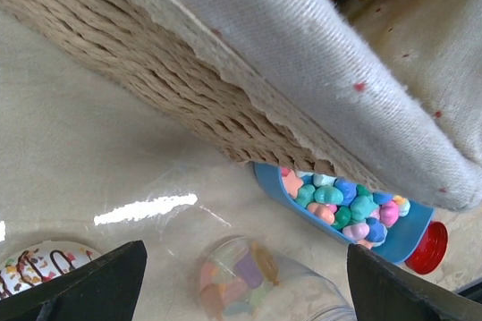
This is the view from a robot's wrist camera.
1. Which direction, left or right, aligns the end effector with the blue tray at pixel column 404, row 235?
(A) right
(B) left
(A) right
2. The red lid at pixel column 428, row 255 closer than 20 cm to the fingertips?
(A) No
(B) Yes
(A) No
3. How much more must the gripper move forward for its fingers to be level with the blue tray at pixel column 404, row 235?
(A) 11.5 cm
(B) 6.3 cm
(A) 11.5 cm
